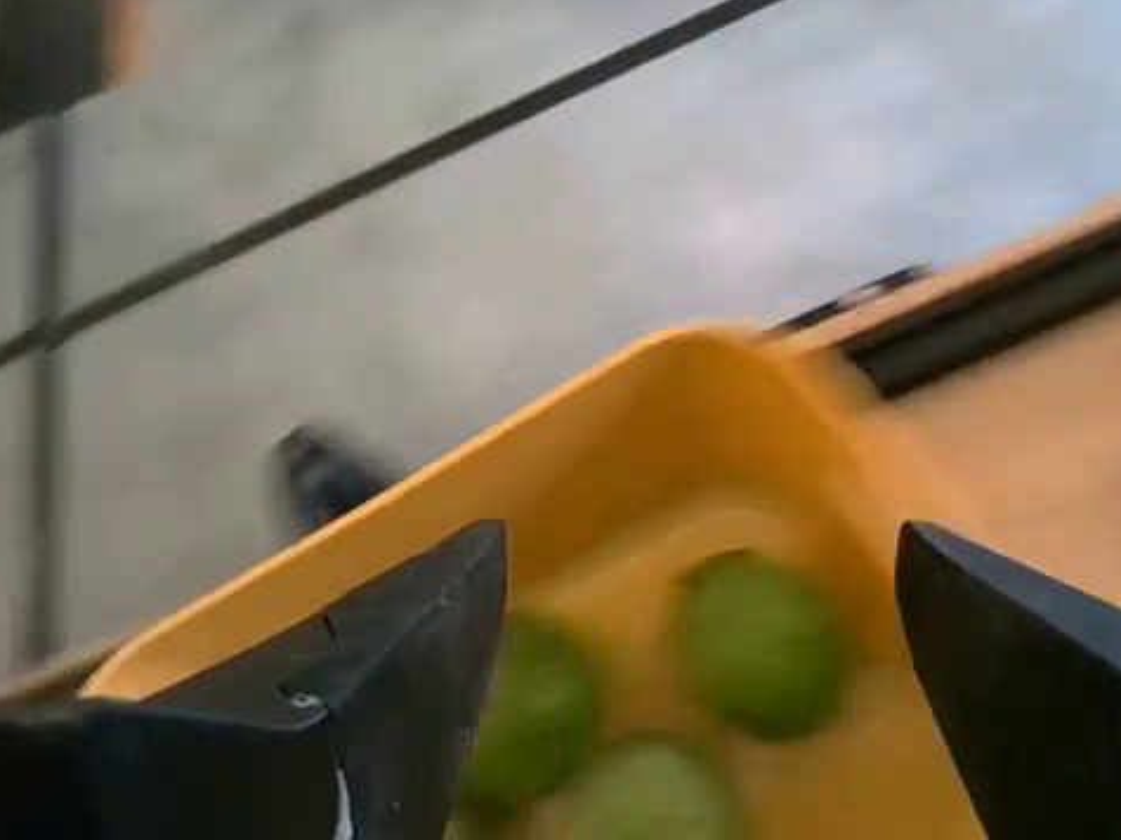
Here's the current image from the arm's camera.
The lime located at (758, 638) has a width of four centimetres.
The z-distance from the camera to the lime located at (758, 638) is nineteen centimetres.
